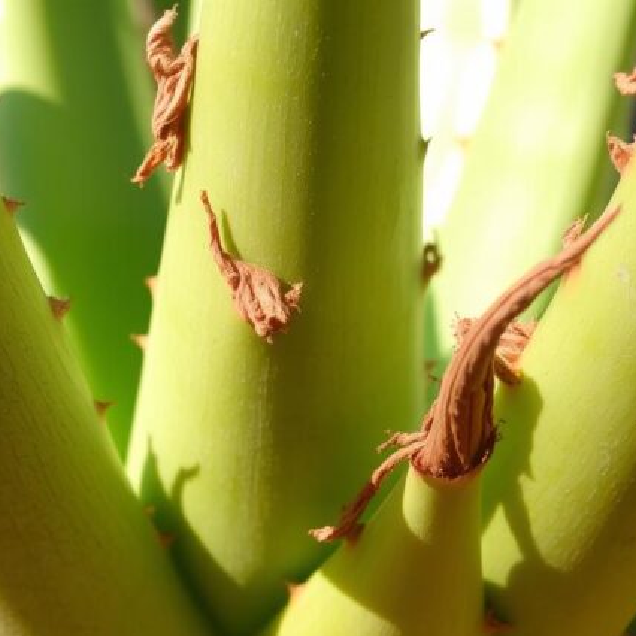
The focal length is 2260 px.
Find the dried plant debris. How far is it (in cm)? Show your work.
Position in the image: (466, 390)
Edges: (353, 541), (615, 206)
Size in the image = √((615 − 353)² + (541 − 206)²) = 425 px
Real size ≈ 6.4 cm
Distance from the camera = focal length × real size / size in the image = 2260 × 6.4 / 425 = 34.0 cm
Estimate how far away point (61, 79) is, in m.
0.456
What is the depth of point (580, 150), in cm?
43.6
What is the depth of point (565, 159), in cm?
43.7
